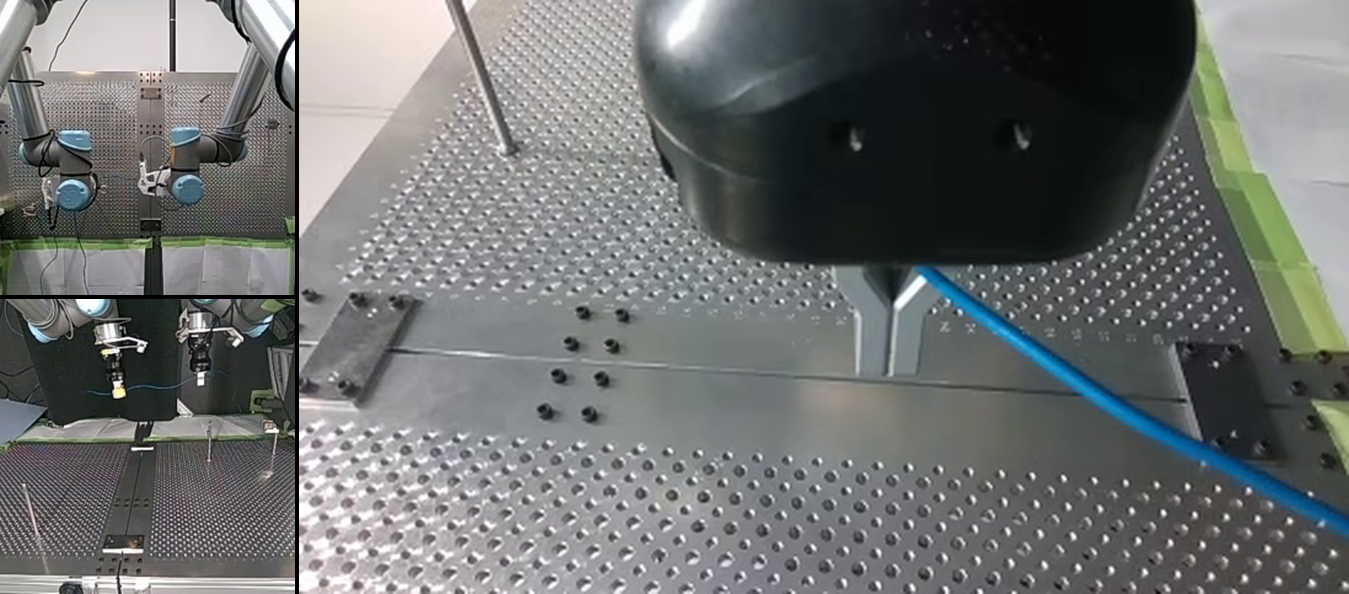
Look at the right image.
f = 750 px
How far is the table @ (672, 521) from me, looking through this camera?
approx. 46.9 centimeters
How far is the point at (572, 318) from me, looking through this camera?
approx. 57.3 centimeters
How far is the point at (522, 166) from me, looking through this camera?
approx. 68.8 centimeters
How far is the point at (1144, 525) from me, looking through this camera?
approx. 47.3 centimeters
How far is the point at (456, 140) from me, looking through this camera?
approx. 71.1 centimeters
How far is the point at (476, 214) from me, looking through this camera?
approx. 64.6 centimeters
